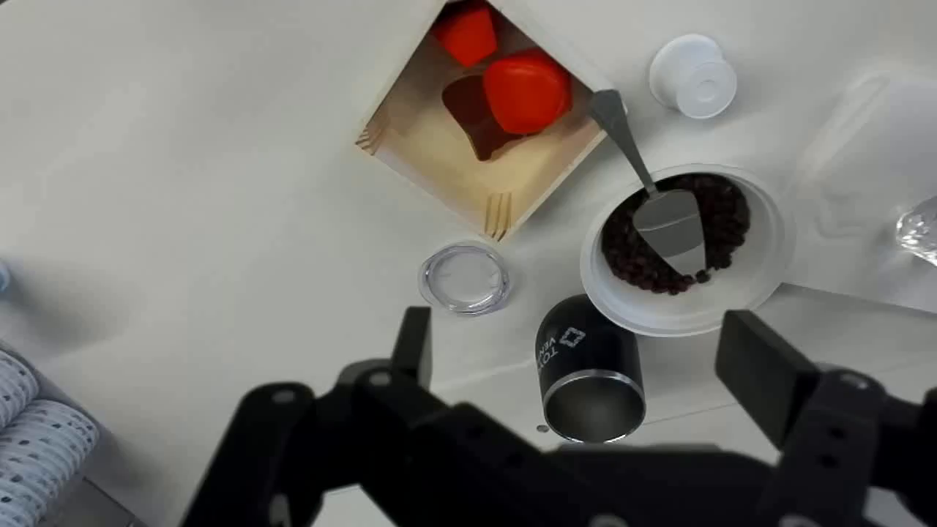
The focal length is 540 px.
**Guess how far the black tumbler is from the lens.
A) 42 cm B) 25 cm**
A

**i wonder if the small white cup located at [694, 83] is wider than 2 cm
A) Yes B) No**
A

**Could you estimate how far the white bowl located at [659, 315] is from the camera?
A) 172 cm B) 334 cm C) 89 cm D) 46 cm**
D

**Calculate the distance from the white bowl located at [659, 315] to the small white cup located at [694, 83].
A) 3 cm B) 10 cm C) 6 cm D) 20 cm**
D

